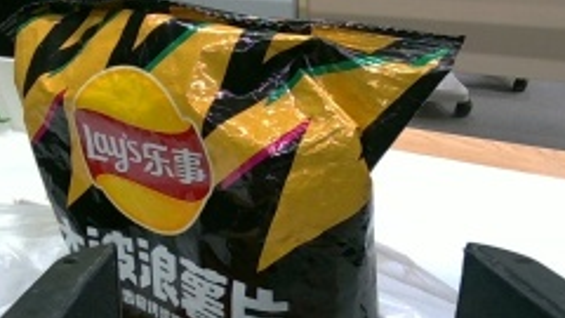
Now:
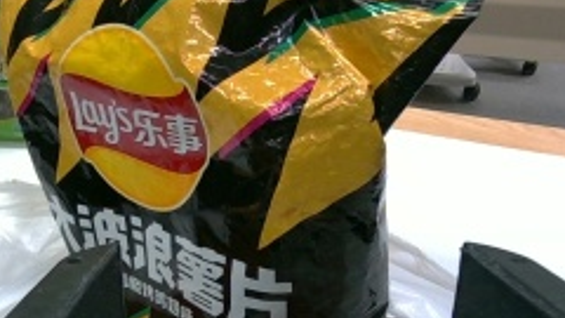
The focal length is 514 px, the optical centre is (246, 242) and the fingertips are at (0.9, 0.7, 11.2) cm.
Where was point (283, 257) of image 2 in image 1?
[280, 279]
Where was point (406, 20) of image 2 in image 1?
[388, 71]
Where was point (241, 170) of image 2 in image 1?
[241, 200]
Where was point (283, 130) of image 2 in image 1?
[280, 166]
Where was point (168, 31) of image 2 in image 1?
[176, 75]
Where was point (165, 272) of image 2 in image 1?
[170, 290]
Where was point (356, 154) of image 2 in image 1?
[346, 187]
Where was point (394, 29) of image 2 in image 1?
[378, 79]
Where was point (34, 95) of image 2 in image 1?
[48, 126]
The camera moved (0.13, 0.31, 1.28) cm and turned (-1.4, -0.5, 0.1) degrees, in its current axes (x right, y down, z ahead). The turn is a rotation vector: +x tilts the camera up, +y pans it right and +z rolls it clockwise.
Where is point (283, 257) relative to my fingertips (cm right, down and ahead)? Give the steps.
Same point in image 1: (280, 279)
Lens distortion: small
Corrected for the turn = (280, 279) rotated by (1.4, 0.5, -0.1) degrees = (285, 266)
Parallax in y = 266 - 257 = 9 px, too small to triangulate
Depth ≈ 13.9 cm
Right of the camera = (x - centre x) · depth / focal length = (283 - 246) · 13.9 / 514 = 1.0 cm
Down from the camera = (y - centre y) · depth / focal length = (257 - 242) · 13.9 / 514 = 0.4 cm
From the fingertips = (right, down, depth) - fingertips = (1.0, 0.4, 13.9) - (0.9, 0.7, 11.2) = (0.1, -0.3, 2.7) cm
Would the fingertips close on that exact spot? no
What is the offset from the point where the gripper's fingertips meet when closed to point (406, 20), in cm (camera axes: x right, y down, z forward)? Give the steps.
Same point in image 1: (388, 71)
Lens distortion: small
Corrected for the turn = (388, 71) rotated by (1.4, 0.5, -0.1) degrees = (394, 56)
Parallax in y = 56 - 20 = 36 px
Pixels from centre = 56 - 242 = -186 px
Depth = (focal length · move down - pixels from centre · move ahead) / parallax = (514 · 0.31 - (-186) · 1.28) / 36 = (159.34 - (-238.08)) / 36 = 397.42 / 36 = 11.0 cm
Right of the camera = (x - centre x) · depth / focal length = (406 - 246) · 11.0 / 514 = 3.4 cm
Down from the camera = (y - centre y) · depth / focal length = (20 - 242) · 11.0 / 514 = -4.8 cm
From the fingertips = (right, down, depth) - fingertips = (3.4, -4.8, 11.0) - (0.9, 0.7, 11.2) = (2.5, -5.5, -0.2) cm
Would the fingertips close on that exact spot? no
